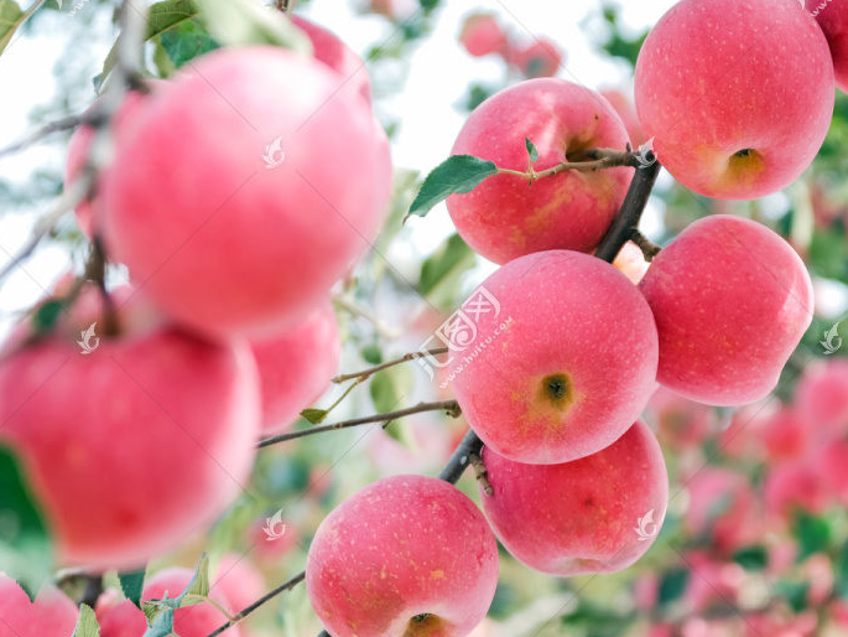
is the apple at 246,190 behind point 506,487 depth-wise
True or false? False.
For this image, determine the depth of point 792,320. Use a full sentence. Point 792,320 sits 49.6 cm from the camera.
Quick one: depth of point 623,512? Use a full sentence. Point 623,512 has a depth from the camera of 49.6 cm.
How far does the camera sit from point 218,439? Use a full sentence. Point 218,439 lies at roughly 27.5 cm from the camera.
